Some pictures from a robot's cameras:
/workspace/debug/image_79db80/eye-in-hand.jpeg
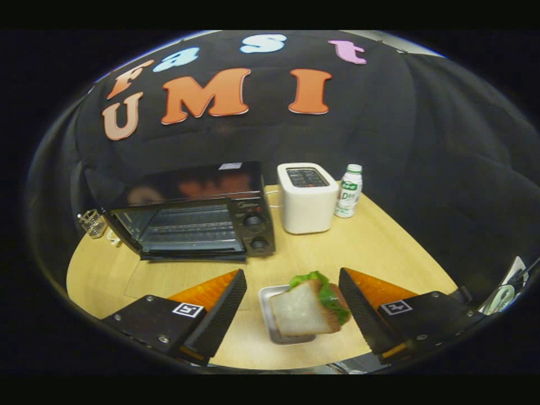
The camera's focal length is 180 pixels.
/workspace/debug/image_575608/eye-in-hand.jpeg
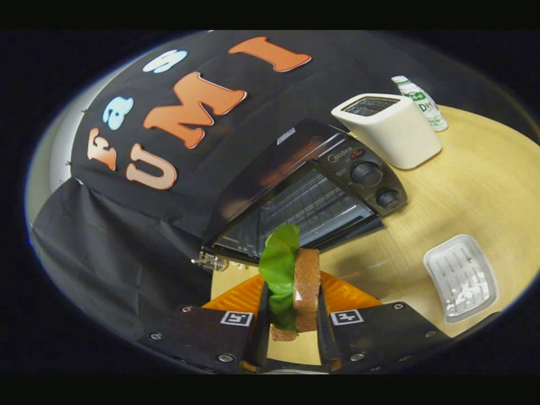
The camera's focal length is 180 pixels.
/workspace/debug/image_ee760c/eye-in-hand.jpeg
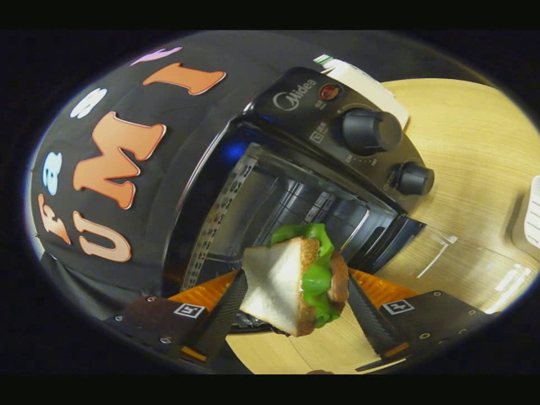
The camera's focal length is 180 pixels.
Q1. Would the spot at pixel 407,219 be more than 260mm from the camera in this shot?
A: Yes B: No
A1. B

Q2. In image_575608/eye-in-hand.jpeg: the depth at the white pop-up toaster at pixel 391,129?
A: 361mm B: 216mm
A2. B

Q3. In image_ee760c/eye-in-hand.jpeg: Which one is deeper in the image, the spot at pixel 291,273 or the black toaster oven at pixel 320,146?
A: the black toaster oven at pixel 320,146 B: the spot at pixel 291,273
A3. B

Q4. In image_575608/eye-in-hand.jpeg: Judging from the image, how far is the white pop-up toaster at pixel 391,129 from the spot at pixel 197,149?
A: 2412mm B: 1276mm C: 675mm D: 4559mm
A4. C

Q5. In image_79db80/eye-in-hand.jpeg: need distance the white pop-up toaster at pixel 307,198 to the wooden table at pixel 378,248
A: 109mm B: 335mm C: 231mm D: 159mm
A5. C

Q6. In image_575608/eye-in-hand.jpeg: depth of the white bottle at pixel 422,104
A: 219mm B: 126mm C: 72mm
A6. A

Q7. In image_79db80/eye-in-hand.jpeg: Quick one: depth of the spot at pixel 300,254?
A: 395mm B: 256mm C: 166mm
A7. A

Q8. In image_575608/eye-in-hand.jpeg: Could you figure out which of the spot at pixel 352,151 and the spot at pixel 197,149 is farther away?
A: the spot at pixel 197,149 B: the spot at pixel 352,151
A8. A

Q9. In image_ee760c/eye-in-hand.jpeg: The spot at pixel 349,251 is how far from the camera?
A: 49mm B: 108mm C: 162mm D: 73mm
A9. C

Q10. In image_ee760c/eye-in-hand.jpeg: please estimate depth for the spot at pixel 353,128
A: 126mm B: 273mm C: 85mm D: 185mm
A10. C

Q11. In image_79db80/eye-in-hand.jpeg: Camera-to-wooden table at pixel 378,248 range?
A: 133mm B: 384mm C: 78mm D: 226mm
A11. B

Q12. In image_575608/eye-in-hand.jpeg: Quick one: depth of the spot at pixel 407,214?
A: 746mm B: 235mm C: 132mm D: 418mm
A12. B

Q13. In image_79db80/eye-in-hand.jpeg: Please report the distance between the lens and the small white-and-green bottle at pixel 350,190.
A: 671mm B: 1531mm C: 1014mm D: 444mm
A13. D

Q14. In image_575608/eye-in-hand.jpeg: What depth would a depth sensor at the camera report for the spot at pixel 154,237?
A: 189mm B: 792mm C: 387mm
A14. B

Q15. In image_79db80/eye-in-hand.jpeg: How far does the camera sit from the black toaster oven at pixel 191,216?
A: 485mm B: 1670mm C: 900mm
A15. A

